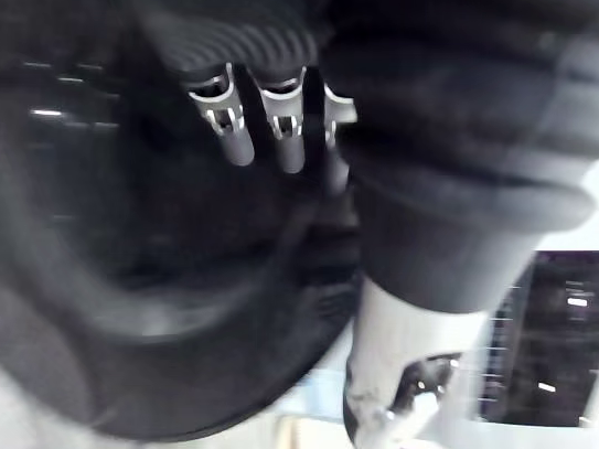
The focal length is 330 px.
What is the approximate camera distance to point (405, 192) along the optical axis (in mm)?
61

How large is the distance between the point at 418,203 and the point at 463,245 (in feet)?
0.04

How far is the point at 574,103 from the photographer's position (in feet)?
0.16

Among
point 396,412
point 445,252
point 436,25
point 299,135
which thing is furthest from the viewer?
point 299,135

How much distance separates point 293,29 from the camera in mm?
67

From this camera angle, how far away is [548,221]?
2.29 inches

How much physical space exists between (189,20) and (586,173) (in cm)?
8.4

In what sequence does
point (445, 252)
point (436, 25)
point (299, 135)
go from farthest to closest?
1. point (299, 135)
2. point (445, 252)
3. point (436, 25)

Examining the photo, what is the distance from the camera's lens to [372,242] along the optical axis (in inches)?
3.00

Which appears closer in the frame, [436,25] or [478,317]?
[436,25]

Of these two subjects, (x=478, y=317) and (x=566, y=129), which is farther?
(x=478, y=317)

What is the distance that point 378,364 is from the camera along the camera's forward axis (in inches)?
3.58

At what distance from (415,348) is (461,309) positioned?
17mm

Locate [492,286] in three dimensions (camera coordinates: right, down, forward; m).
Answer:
(0.043, 0.014, 0.070)

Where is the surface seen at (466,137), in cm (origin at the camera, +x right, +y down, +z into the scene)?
(2.6, -1.4, 5.1)

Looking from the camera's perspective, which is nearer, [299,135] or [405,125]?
[405,125]

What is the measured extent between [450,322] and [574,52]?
0.188 feet

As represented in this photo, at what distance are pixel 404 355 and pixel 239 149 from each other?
12.8 cm

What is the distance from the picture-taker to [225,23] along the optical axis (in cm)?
7.2

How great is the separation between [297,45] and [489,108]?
0.137 feet

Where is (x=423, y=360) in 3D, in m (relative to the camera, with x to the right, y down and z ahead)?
(0.033, 0.037, 0.086)

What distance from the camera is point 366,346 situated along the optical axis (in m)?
0.09

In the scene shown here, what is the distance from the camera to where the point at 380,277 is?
78mm
